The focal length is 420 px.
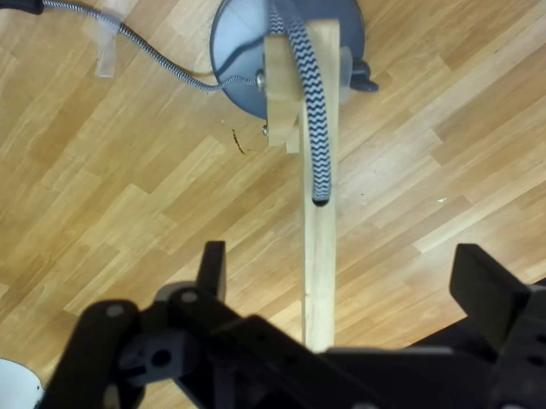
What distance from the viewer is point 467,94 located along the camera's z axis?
0.428 m

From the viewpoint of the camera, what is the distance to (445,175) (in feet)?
1.609

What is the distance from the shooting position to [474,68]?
1.352ft

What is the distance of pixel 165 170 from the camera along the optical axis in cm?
47.3

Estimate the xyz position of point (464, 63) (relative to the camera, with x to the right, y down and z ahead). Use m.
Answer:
(0.185, -0.136, 0.409)

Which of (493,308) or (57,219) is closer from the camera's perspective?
(493,308)

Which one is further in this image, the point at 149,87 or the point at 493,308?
the point at 149,87

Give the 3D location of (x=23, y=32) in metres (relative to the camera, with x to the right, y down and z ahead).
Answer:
(-0.227, -0.158, 0.377)

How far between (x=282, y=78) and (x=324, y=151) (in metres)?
0.032

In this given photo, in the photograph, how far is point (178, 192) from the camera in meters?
0.492

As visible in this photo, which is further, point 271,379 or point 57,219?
point 57,219

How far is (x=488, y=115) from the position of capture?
444 millimetres

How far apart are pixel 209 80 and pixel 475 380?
1.225ft

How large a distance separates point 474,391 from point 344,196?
1.400 feet

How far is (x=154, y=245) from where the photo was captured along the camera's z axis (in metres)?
0.542

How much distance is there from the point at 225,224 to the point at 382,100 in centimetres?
23.5

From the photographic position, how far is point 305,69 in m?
0.146

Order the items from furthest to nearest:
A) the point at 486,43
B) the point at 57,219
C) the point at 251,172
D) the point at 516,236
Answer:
1. the point at 516,236
2. the point at 57,219
3. the point at 251,172
4. the point at 486,43

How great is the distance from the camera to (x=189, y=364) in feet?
0.382

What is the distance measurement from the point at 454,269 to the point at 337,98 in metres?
0.079

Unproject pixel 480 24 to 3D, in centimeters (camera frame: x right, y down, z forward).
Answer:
(18.9, -16.5, 38.6)

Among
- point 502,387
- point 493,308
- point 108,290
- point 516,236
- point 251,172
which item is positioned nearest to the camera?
point 502,387

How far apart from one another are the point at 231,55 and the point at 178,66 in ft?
0.177
